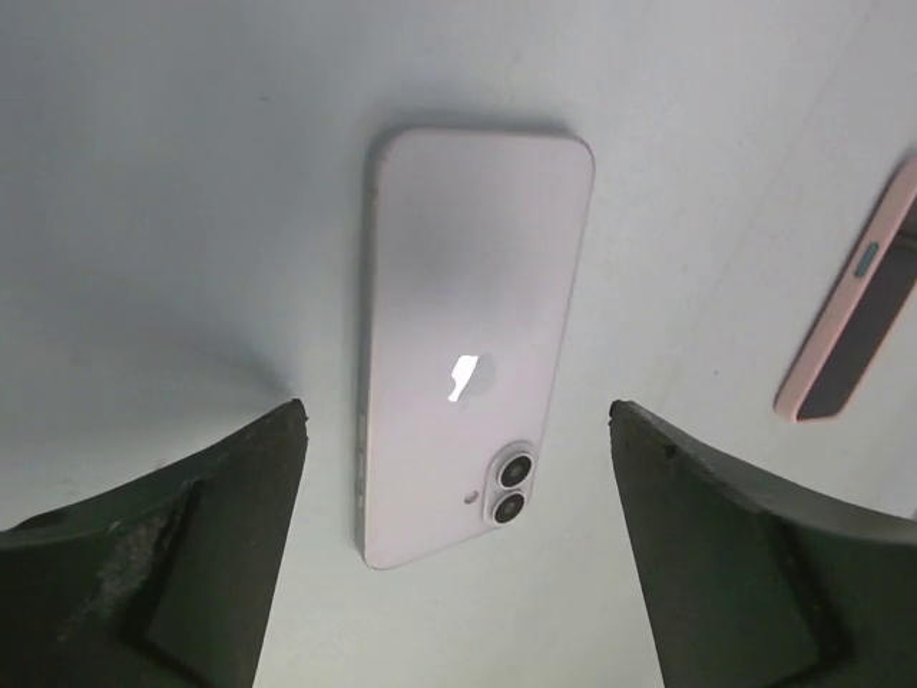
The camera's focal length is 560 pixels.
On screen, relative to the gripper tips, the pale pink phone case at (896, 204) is higher.
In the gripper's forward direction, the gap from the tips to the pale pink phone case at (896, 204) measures 15.3 cm.
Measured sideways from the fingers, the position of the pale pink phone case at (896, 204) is 22.2 cm to the right.
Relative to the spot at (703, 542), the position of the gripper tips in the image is higher.
